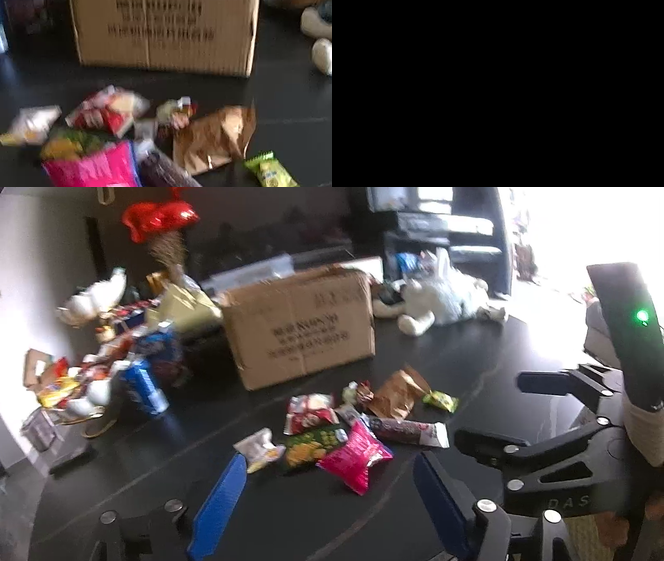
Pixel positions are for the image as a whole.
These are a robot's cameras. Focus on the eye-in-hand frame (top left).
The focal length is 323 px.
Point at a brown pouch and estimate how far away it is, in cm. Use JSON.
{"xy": [217, 139], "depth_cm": 27.0}
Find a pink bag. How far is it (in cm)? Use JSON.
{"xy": [97, 180], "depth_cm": 23.8}
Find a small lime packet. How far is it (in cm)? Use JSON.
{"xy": [272, 176], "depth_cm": 26.0}
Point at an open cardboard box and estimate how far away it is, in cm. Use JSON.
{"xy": [167, 6], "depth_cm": 35.7}
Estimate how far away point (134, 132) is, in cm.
31.8
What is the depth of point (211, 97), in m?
0.371
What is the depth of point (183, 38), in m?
0.379
